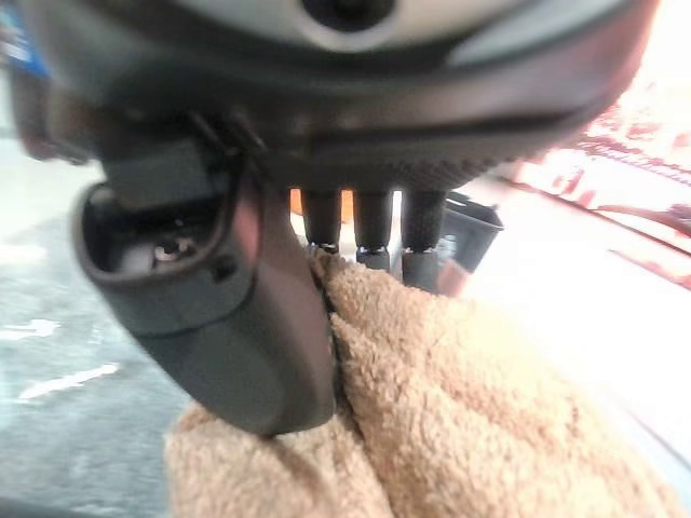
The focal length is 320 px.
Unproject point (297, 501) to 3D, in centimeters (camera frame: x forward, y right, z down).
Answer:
(6.8, -1.0, 4.9)

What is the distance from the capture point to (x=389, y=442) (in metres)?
0.069

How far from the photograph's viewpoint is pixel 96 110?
1.86 inches

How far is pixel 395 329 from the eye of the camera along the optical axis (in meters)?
0.077

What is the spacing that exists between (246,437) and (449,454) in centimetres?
4.6

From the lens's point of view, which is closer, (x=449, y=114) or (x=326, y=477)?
(x=449, y=114)

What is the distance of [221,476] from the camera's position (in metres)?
0.073

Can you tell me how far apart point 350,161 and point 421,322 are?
0.041 m

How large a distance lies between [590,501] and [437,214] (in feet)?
0.293

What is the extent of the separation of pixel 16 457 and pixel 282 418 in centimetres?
16.9

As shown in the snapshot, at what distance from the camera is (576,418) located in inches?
2.64

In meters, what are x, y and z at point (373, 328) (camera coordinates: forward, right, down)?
(0.078, 0.006, 0.015)

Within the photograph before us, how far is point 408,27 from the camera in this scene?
0.040 metres

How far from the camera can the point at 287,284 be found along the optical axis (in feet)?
0.198

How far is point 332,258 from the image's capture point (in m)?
0.091

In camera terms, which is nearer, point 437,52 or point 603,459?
point 437,52

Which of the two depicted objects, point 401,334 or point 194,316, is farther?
point 401,334

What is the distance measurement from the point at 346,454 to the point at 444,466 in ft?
0.071

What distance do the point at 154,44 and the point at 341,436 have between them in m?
0.079

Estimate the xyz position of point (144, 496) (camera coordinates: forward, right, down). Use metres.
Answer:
(0.147, -0.092, 0.105)

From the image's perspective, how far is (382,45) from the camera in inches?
1.62
